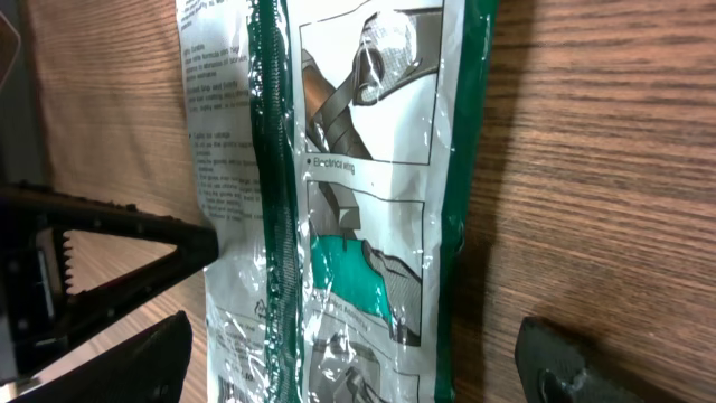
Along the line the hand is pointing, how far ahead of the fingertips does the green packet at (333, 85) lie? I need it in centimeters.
Approx. 3.0 cm
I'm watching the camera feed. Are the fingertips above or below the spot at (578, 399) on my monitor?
Above
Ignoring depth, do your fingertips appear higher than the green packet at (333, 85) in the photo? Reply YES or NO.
NO
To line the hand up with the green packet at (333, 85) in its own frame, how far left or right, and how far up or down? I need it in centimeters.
Left: 0.6 cm, then up: 5.9 cm
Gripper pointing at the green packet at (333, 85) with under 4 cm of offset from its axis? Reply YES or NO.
NO
